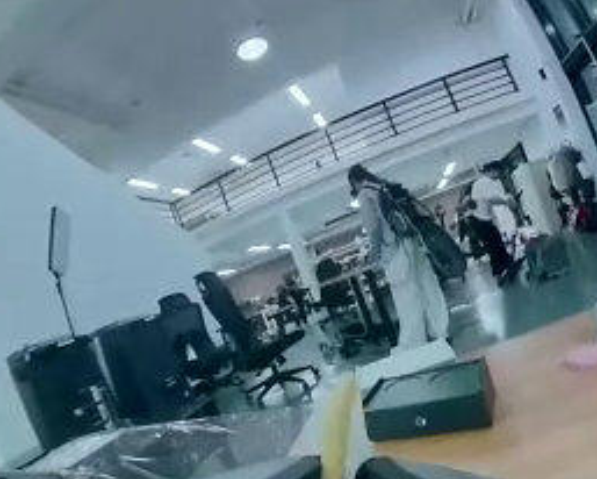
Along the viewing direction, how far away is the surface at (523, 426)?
The surface at (523, 426) sits about 44 centimetres away.
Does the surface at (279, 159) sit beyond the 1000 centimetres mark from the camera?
No.
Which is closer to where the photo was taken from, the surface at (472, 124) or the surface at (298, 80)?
The surface at (472, 124) is in front.
